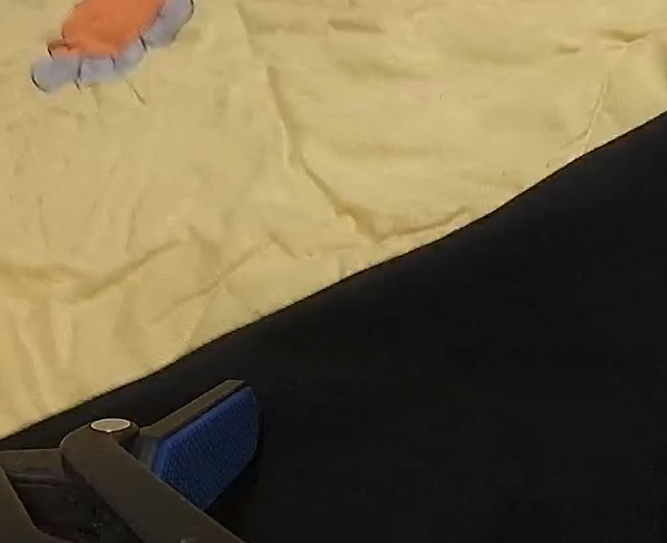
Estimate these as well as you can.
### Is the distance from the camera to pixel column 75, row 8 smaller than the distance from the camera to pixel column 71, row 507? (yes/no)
No

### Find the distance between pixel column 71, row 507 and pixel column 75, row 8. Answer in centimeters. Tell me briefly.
Around 42.9 centimetres.

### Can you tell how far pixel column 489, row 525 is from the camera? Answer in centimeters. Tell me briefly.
I'd estimate 13.8 centimetres.

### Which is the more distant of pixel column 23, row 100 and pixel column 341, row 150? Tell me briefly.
Looks like pixel column 23, row 100.

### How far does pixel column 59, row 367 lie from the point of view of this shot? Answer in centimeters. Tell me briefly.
21.6 centimetres, roughly.

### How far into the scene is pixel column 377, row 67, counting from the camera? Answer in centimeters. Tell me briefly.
The depth is 27.2 centimetres.

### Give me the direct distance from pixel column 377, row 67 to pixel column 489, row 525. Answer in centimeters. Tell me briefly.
It comes to 18.6 centimetres.

